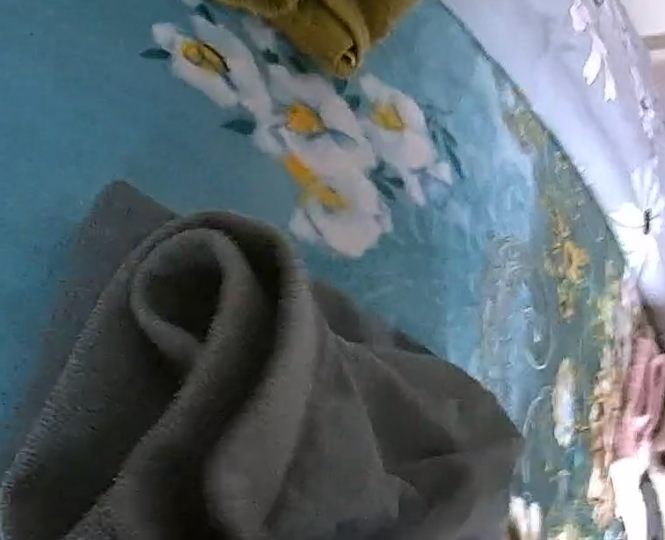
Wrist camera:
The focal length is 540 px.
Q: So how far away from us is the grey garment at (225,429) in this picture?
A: Looks like 120 mm.
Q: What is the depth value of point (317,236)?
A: The depth is 282 mm.
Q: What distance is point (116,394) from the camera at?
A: Around 143 mm.
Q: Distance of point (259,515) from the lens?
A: Estimated at 118 mm.
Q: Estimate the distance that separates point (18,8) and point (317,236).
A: Straight line: 183 mm.
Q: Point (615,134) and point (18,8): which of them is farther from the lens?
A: Point (615,134) is more distant.
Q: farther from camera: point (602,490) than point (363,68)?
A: Yes.
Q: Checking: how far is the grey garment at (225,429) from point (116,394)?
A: Just about 44 mm.
